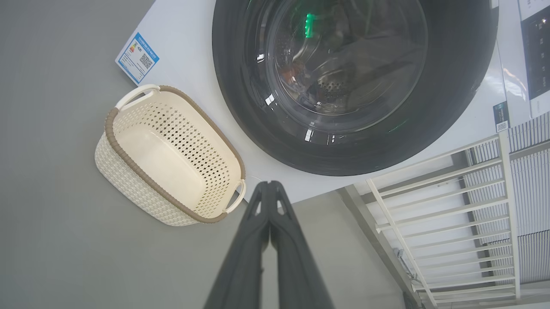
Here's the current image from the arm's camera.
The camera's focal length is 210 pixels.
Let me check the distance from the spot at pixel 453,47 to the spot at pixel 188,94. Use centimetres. about 51.4 cm
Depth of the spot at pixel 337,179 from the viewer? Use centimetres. about 53.5 cm
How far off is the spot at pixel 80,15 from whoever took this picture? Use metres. about 0.473 m
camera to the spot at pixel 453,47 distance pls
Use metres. about 0.314 m
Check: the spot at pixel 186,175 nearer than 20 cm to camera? no
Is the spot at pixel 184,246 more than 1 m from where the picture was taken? no
